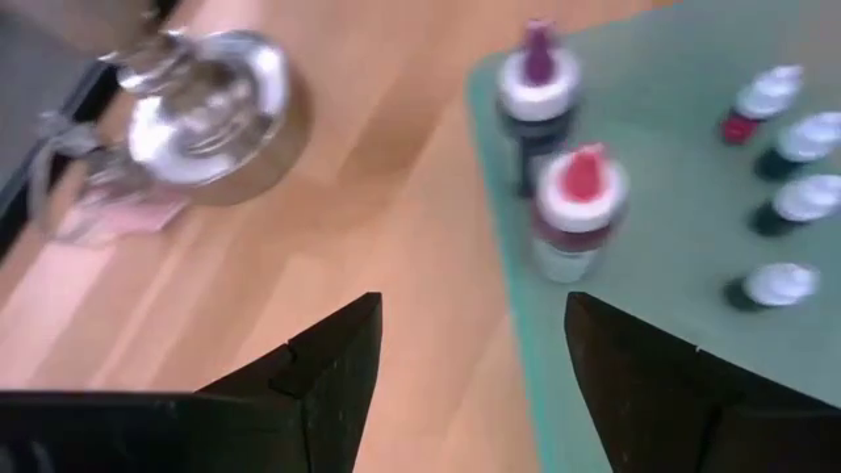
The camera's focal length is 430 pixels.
Q: If this image loads line by line from the bottom up, which of the tiny bottle at pixel (x=766, y=97) or the pink-topped bottle at pixel (x=582, y=183) appears on screen first? Format: JSON
A: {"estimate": "the pink-topped bottle"}
Q: If a tape measure were stretched from the tiny bottle at pixel (x=766, y=97) to the pink-topped bottle at pixel (x=582, y=183), which way would it unroll in the image, right or left? Format: JSON
A: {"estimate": "left"}
Q: Moving the tiny bottle at pixel (x=766, y=97) which way, right or left, would make it less off-centre in the picture? Format: JSON
A: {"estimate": "left"}
